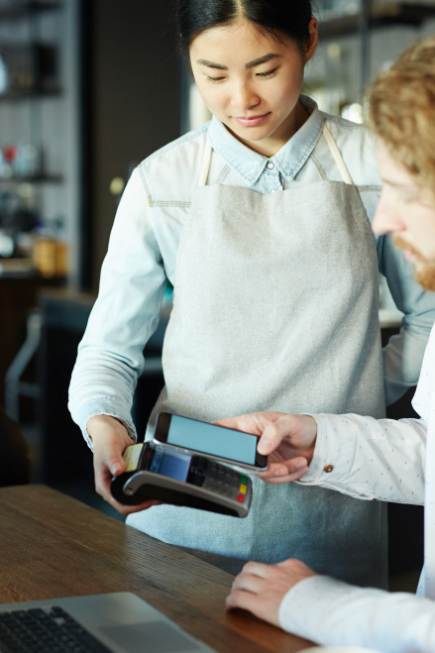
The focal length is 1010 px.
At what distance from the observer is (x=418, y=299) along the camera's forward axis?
5.42 feet

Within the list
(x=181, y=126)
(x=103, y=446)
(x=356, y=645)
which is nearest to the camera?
(x=356, y=645)

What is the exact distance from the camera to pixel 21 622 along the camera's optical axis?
109 cm

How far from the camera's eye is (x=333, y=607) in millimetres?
1032

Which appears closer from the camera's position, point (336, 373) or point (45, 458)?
point (336, 373)

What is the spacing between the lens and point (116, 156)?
248 inches

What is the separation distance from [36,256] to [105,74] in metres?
1.20

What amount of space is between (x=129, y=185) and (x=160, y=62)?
503 centimetres

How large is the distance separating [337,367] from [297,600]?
0.53m

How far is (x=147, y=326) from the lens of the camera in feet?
5.44

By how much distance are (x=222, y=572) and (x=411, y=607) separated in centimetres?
38

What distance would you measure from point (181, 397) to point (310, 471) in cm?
29

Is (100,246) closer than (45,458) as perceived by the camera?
No

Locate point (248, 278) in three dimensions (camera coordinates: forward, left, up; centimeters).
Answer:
(153, -5, 7)

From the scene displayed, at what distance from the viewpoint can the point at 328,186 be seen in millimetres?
1549

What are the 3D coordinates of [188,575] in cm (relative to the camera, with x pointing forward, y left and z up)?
(129, 4, -32)

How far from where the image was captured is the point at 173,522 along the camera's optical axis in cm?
160

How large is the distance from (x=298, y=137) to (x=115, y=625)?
830 mm

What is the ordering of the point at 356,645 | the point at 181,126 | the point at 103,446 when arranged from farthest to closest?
the point at 181,126, the point at 103,446, the point at 356,645

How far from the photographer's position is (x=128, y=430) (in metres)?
1.47

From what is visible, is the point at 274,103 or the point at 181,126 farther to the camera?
the point at 181,126

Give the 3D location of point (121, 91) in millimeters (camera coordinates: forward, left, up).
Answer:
(6296, 598, 1461)

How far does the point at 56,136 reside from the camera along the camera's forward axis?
6.56m
